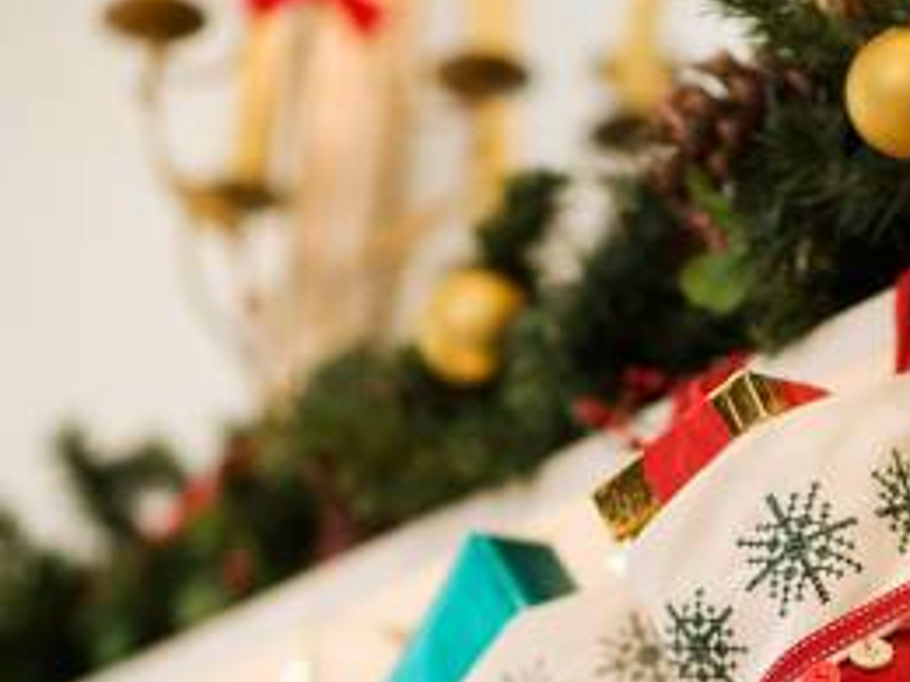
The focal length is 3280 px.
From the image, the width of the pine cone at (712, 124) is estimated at 0.04 meters.
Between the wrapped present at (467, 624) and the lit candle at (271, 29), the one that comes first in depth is the wrapped present.
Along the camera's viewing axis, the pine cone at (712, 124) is 1.39 meters out.
